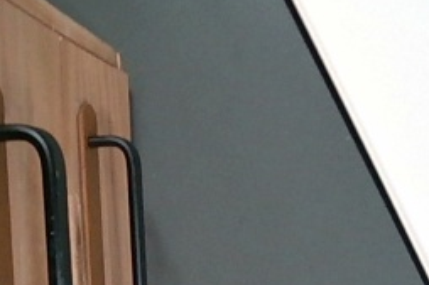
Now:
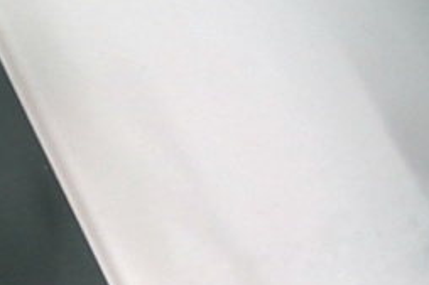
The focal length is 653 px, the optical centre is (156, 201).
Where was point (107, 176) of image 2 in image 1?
[403, 146]
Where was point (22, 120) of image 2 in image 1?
[332, 101]
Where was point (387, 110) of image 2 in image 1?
out of view
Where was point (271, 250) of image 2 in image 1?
out of view
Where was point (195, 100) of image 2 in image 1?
out of view
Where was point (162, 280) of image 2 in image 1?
out of view
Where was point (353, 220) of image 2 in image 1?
out of view
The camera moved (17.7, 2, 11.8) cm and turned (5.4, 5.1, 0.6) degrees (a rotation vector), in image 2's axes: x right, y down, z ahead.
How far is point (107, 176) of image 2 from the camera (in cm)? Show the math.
Match in image 1: (403, 146)
Lens distortion: small
Without the rotation = (403, 146) rotated by (-5.4, -5.1, -0.6) degrees = (338, 206)
Shift in x = 338 - 107 = 231 px
Pixels from centre = 338 - 156 = 182 px
Depth = (focal length · move right - pixels from centre · move ahead) / shift = (653 · 17.7 - 182 · 11.8) / 231 = (11558.1 - 2147.6) / 231 = 9410.5 / 231 = 40.7 cm
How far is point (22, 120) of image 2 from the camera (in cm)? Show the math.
Match in image 1: (332, 101)
Lens distortion: small
Without the rotation = (332, 101) rotated by (-5.4, -5.1, -0.6) degrees = (269, 163)
Shift in x = 269 - 22 = 247 px
Pixels from centre = 269 - 156 = 113 px
Depth = (focal length · move right - pixels from centre · move ahead) / shift = (653 · 17.7 - 113 · 11.8) / 247 = (11558.1 - 1333.4) / 247 = 10224.7 / 247 = 41.4 cm
